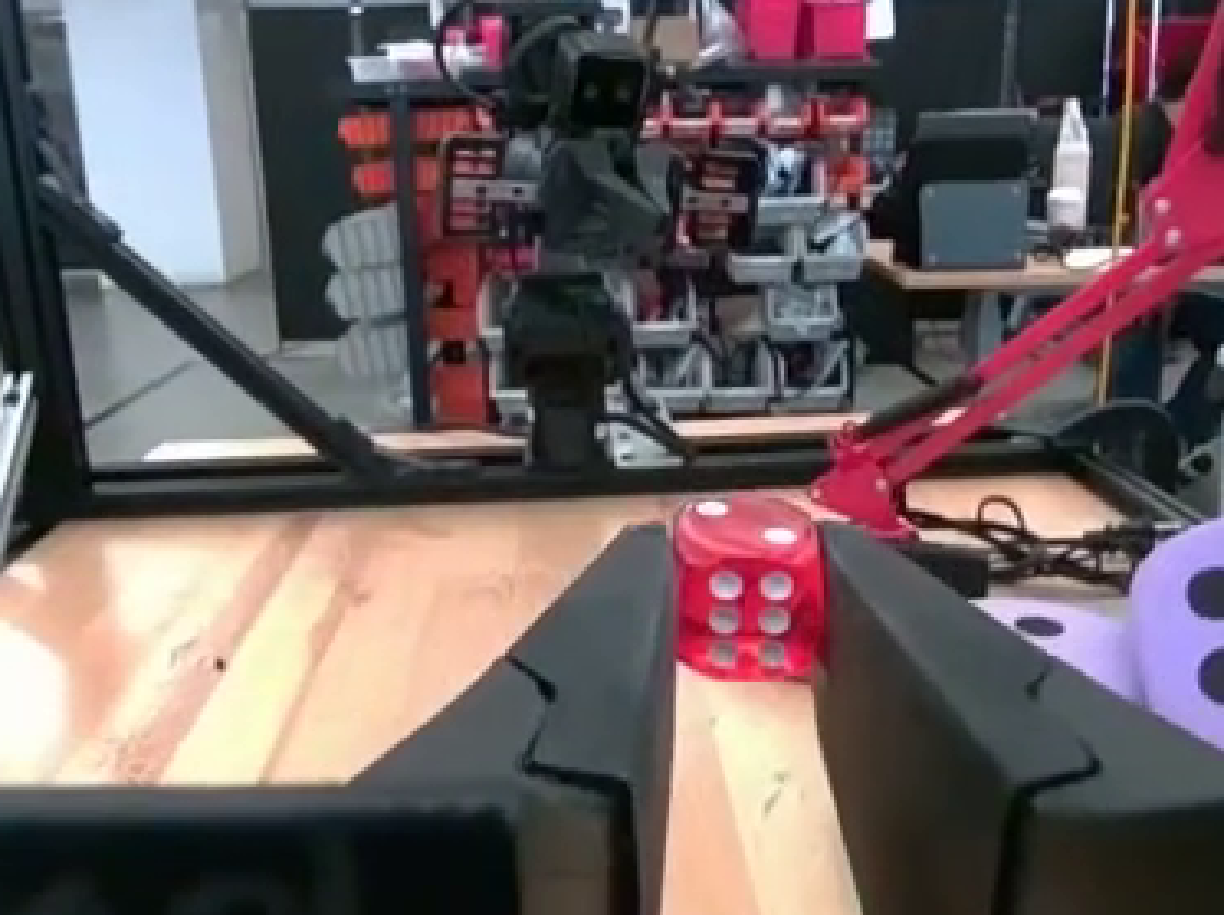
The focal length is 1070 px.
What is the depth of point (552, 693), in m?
0.069
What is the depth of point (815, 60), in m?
2.118
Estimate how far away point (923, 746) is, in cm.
7.1
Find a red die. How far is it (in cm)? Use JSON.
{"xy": [746, 549], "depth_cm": 9.7}
